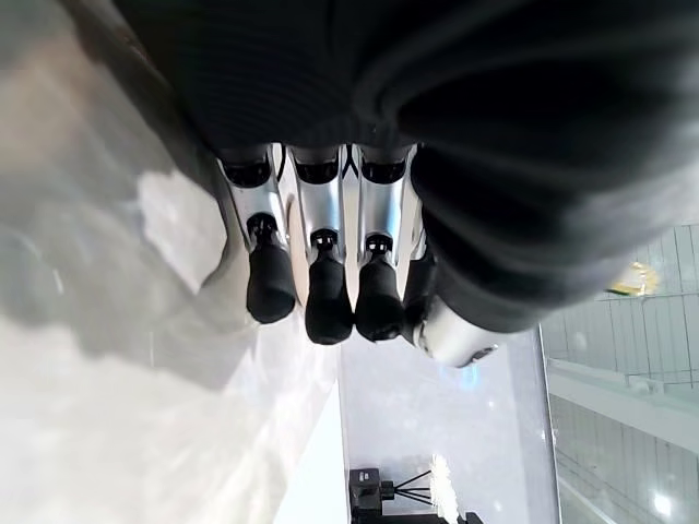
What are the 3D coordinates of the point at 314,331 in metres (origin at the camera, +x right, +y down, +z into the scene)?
(-0.017, 0.020, 0.138)

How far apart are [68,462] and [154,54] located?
0.294 ft

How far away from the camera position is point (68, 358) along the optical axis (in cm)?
7.6

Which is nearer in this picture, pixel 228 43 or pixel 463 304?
pixel 228 43

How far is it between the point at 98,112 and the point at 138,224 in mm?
29

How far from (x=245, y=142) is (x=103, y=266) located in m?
0.048

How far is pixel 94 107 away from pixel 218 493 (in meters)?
0.138

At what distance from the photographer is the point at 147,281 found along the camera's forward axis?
100 mm

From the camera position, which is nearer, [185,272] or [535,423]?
[185,272]

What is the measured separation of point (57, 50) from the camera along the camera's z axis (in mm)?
74

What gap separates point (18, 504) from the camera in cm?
6.4

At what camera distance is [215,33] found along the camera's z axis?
60 mm

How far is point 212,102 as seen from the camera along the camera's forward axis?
0.078 metres

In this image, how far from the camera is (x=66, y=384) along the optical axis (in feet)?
0.248

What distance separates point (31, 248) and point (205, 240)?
0.061m

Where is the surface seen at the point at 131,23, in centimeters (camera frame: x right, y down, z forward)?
(-4.3, -5.0, 6.5)

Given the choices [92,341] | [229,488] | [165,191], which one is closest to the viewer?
[92,341]

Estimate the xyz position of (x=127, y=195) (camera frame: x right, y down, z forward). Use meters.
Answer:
(-0.063, -0.024, 0.094)

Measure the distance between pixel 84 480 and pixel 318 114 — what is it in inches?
3.93

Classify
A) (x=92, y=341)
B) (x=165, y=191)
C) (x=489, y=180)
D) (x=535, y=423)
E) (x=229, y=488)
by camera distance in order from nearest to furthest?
1. (x=489, y=180)
2. (x=92, y=341)
3. (x=165, y=191)
4. (x=229, y=488)
5. (x=535, y=423)

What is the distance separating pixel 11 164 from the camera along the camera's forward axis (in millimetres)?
65

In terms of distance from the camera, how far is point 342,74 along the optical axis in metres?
0.063

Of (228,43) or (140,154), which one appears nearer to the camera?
(228,43)
